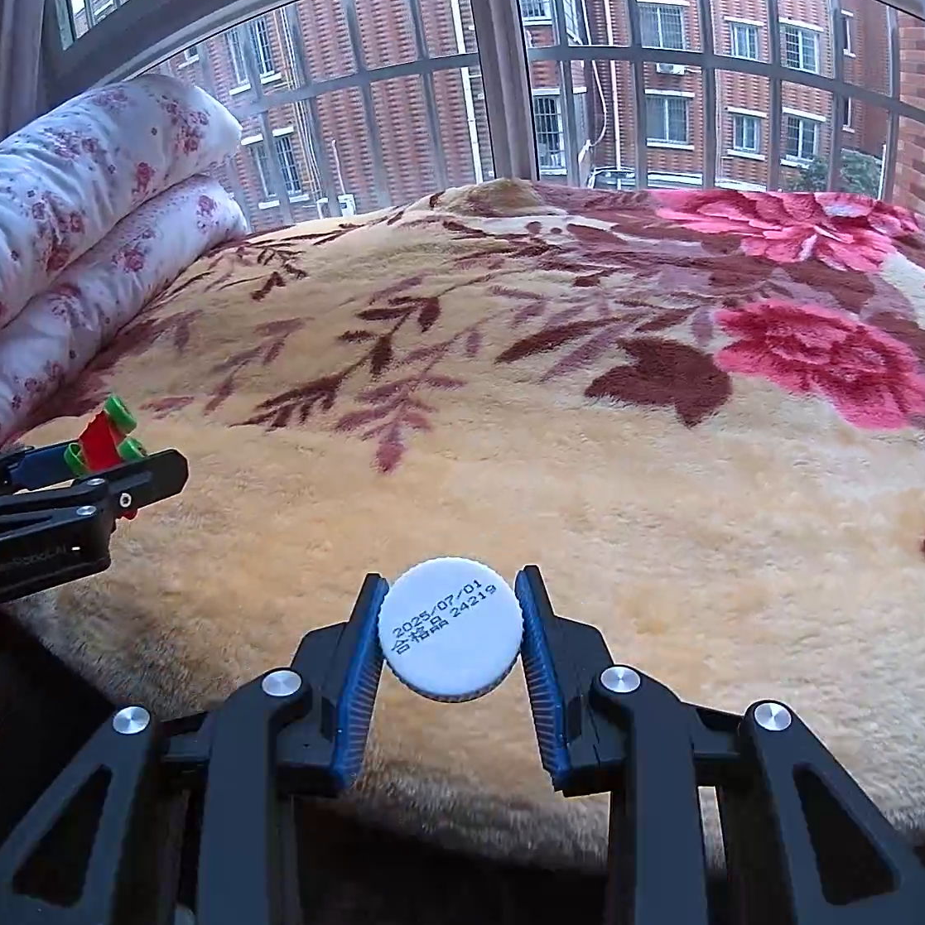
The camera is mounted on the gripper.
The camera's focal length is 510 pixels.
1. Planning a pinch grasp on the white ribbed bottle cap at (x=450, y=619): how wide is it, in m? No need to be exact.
~0.03 m
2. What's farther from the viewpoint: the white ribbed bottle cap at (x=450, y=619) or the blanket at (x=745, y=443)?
the blanket
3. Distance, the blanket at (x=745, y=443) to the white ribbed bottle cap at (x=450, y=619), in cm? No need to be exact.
~25 cm
